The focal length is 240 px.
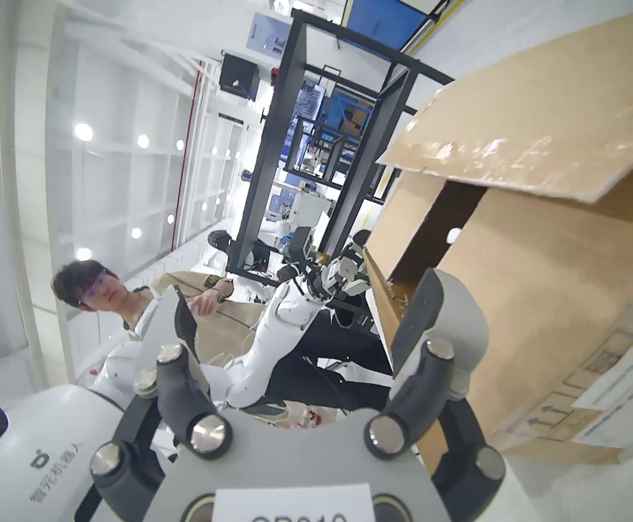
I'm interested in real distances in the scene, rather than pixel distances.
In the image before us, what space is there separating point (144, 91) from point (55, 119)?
4.670ft

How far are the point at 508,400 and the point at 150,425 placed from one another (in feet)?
0.485

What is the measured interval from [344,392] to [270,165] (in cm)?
87.1

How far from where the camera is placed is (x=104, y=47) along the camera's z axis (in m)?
2.640

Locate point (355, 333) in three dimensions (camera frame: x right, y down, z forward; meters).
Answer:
(0.200, 0.313, 1.023)

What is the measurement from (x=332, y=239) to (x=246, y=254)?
33.8 centimetres

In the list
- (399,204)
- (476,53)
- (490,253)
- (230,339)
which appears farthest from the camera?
(476,53)

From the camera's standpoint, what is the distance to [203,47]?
2635 millimetres

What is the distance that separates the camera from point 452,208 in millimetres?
232

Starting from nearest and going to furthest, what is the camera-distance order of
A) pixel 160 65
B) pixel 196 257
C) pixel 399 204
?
pixel 399 204 → pixel 160 65 → pixel 196 257

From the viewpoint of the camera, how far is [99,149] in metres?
3.154

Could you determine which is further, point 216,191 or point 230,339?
point 216,191

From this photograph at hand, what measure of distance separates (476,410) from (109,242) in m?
5.055

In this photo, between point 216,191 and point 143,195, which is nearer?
point 143,195

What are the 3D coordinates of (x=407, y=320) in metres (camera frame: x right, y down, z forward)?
(0.038, 0.023, 0.092)

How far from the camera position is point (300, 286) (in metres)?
0.516

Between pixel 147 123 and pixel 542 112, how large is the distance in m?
5.101

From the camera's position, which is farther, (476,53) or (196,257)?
(196,257)

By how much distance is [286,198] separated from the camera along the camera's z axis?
4.062 metres

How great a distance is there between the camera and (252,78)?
274.7 centimetres

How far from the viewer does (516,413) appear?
0.335 feet

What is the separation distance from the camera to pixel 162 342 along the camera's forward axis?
85 mm

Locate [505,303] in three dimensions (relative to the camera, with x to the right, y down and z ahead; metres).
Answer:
(0.105, 0.023, 0.123)
